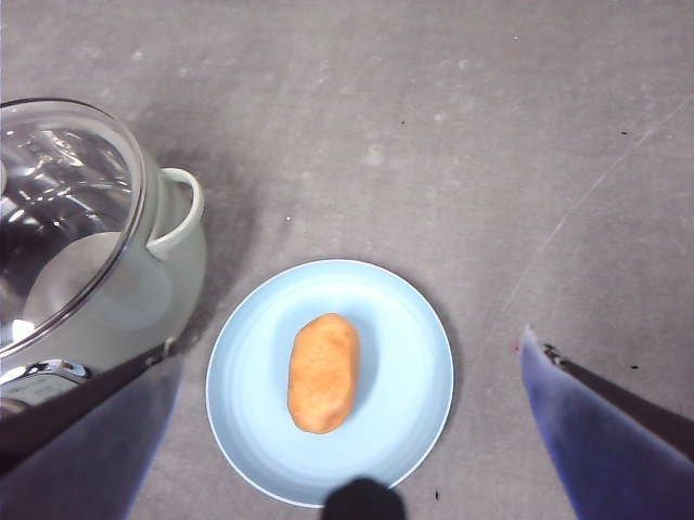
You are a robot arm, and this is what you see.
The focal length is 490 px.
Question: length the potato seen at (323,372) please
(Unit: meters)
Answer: 0.089 m

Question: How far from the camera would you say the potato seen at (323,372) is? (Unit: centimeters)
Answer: 35.9 cm

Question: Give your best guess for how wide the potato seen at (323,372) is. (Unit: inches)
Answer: 2.0 in

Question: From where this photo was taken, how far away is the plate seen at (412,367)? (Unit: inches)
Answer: 16.1 in

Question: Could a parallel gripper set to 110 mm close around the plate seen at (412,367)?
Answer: No

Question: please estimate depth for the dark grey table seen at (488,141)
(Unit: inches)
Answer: 20.3 in

